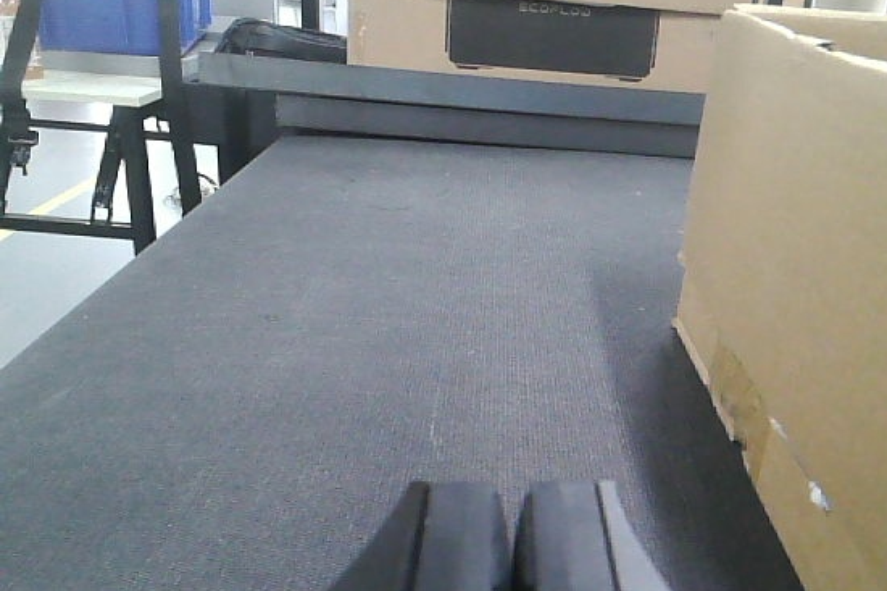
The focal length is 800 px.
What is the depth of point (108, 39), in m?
1.572
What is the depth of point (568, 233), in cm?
72.1
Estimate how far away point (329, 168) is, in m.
0.875
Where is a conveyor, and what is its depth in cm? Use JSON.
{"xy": [355, 354], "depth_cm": 48.3}
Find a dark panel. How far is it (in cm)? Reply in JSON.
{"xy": [553, 31], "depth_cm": 99.2}
